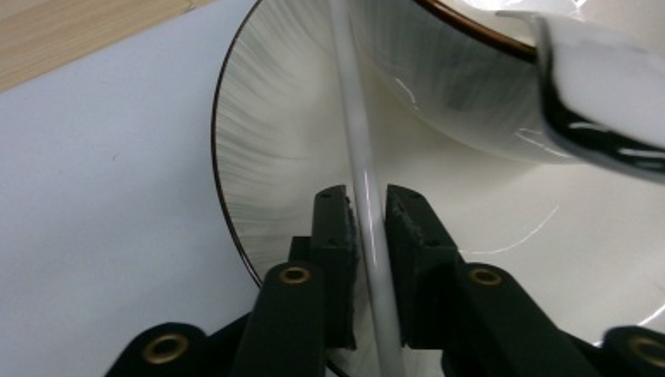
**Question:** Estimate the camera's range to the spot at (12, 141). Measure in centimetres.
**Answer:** 14.3 centimetres

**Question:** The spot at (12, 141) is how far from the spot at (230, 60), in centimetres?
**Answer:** 9.8 centimetres

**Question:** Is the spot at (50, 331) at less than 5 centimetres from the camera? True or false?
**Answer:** False

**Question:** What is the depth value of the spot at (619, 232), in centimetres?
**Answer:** 11.7 centimetres

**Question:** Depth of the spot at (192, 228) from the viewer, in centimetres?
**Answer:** 12.8 centimetres

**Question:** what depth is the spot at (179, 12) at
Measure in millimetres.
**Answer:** 182 millimetres

